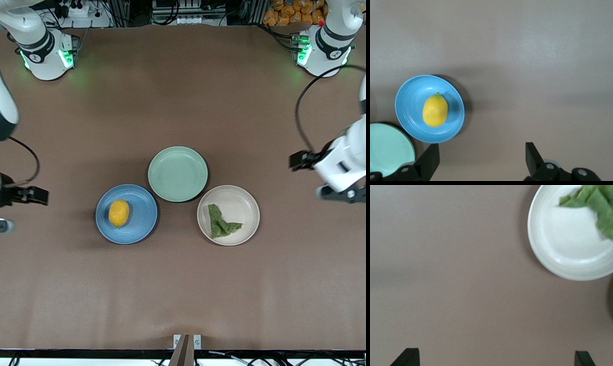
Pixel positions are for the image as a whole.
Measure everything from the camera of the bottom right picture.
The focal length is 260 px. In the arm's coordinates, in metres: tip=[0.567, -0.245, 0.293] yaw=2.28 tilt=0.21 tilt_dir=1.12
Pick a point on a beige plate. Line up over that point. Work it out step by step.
Beige plate: at (566, 237)
Where the gripper would land: (492, 253)
Error right in the image ≈ 0.127 m
Error up in the image ≈ 0.023 m
Image right, in the arm's axes = (cos(yaw), sin(yaw)) = (cos(2.28), sin(2.28)) = (-0.651, 0.759)
Image up, in the arm's axes = (-sin(yaw), cos(yaw)) = (-0.759, -0.651)
Move = error right × image right + error up × image up = 0.127 × (-0.651, 0.759) + 0.023 × (-0.759, -0.651) = (-0.100, 0.081) m
New position = tip + move = (0.567, -0.245) + (-0.100, 0.081) = (0.467, -0.164) m
Distance to move = √((-0.100)² + 0.081²) = 0.129 m
Lined up before moving (within 0.02 m)? 0.129 ≥ 0.02, so no
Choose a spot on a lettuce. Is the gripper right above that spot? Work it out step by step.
Lettuce: at (603, 204)
Where the gripper would land: (492, 253)
Error right in the image ≈ 0.175 m
Error up in the image ≈ 0.080 m
Image right, in the arm's axes = (cos(yaw), sin(yaw)) = (cos(2.28), sin(2.28)) = (-0.651, 0.759)
Image up, in the arm's axes = (-sin(yaw), cos(yaw)) = (-0.759, -0.651)
Move = error right × image right + error up × image up = 0.175 × (-0.651, 0.759) + 0.080 × (-0.759, -0.651) = (-0.175, 0.081) m
New position = tip + move = (0.567, -0.245) + (-0.175, 0.081) = (0.392, -0.164) m
Distance to move = √((-0.175)² + 0.081²) = 0.193 m
Lined up (within 0.02 m)? 0.193 ≥ 0.02, so no
